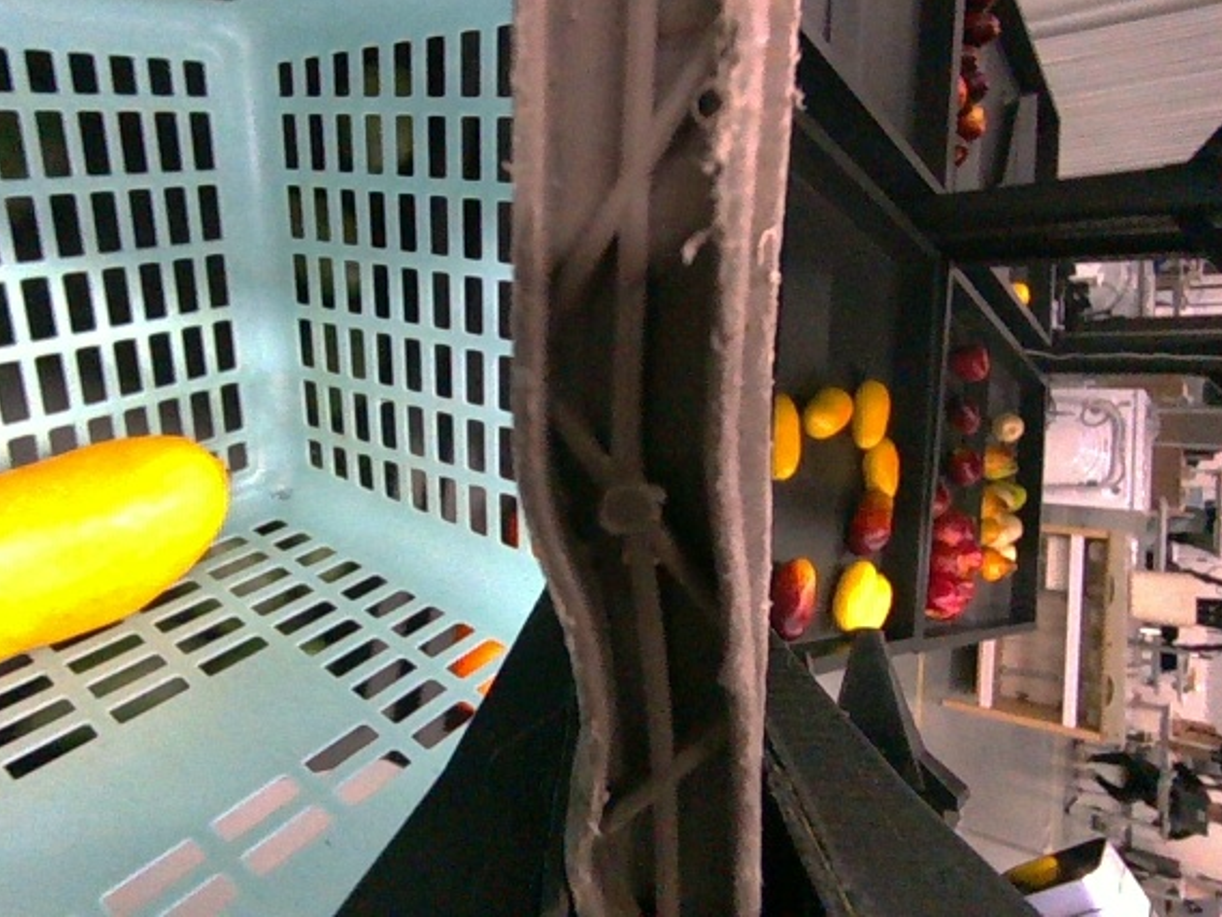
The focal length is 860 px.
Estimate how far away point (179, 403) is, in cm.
33.2
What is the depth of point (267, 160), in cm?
33.6
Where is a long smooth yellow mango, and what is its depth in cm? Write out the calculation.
Location: (41, 554)
Edge pixels: (16, 470), (73, 635)
Size in the image = √((73 - 16)² + (635 - 470)²) = 175 px
True size ≈ 5.6 cm
Distance = focal length · true size / size in the image = 860 · 5.6 / 175 = 27.5 cm
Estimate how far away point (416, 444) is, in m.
0.331
